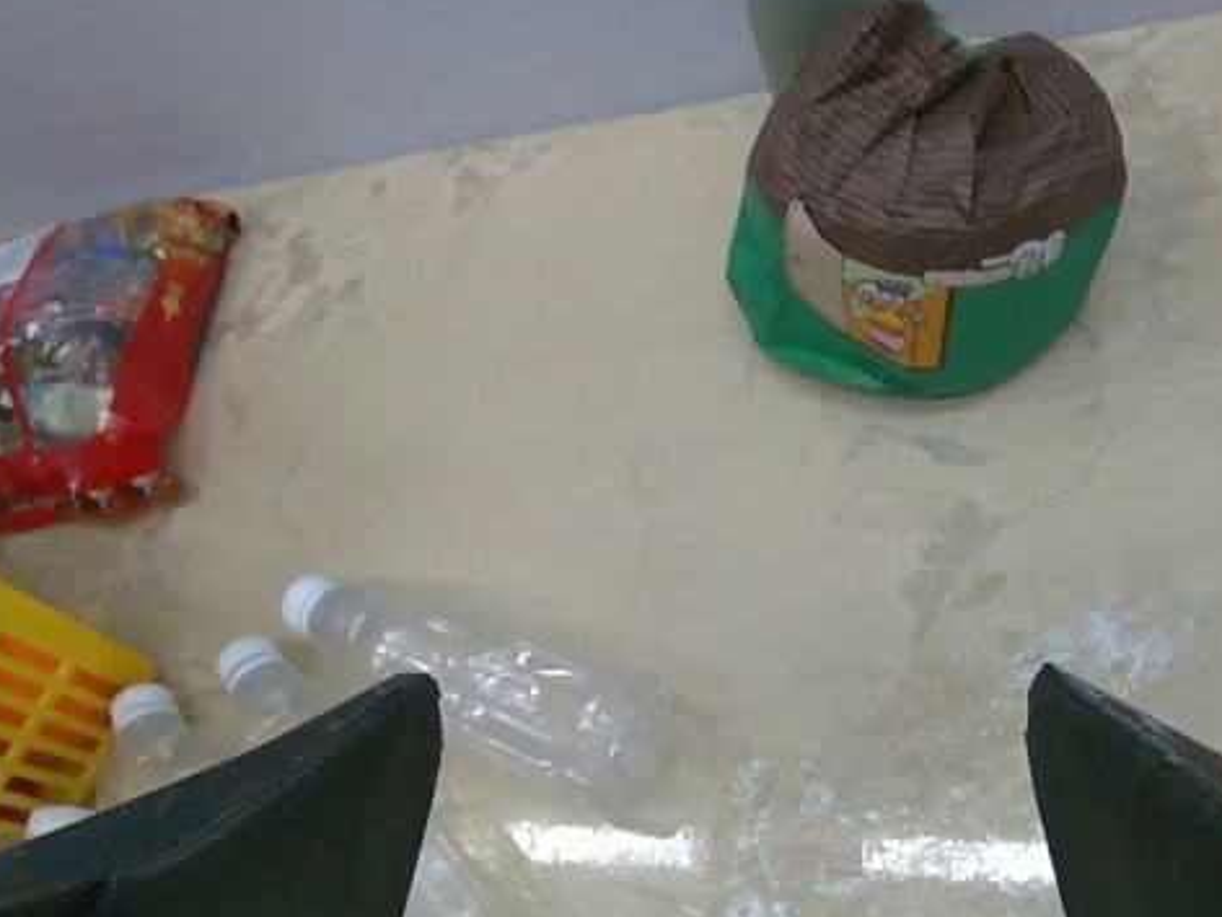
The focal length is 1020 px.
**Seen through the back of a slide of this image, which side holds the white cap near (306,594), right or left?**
right

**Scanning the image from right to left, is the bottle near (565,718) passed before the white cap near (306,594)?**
yes

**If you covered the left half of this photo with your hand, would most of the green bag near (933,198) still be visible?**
yes

